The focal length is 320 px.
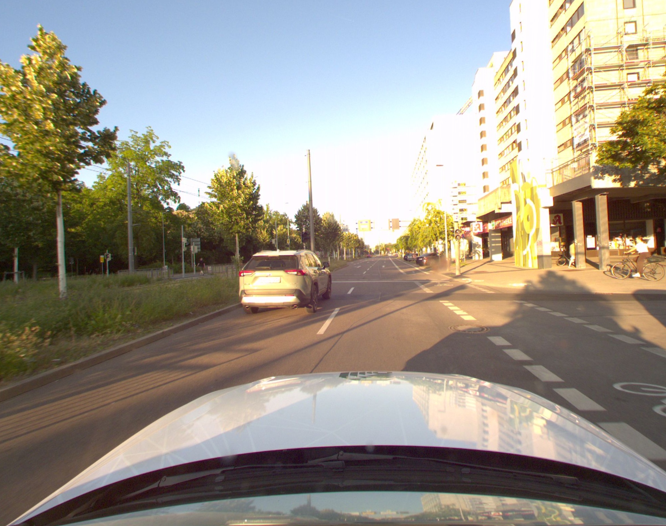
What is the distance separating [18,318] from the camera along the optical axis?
6.04m

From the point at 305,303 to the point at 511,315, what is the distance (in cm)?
472

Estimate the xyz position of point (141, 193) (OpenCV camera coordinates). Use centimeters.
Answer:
(-2667, -975, 4789)

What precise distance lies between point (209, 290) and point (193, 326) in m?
2.57

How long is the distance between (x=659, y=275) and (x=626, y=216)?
18.3 m

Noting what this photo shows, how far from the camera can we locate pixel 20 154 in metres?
7.98

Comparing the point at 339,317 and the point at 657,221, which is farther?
the point at 657,221

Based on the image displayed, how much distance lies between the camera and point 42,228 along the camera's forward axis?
19687mm

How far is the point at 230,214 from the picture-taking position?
16018mm

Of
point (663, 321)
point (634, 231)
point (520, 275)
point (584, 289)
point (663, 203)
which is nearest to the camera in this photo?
point (663, 321)

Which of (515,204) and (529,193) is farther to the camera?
(515,204)

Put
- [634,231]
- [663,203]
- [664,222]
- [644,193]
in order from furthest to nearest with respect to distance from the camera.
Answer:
[634,231]
[664,222]
[663,203]
[644,193]

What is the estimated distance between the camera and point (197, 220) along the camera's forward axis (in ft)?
199

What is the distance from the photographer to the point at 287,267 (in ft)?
25.1

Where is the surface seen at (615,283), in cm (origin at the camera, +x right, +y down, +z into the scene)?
(1121, 82, 1196)

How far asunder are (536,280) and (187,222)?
6226cm

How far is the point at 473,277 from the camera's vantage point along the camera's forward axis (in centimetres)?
1840

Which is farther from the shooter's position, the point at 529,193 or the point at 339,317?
the point at 529,193

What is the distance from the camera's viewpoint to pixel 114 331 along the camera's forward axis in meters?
6.72

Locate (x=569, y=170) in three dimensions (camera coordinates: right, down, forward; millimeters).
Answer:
(14348, -5500, 18228)

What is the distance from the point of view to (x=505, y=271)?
2051 cm

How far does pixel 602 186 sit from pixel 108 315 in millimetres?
20761

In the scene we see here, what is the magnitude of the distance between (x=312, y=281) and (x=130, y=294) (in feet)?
13.6
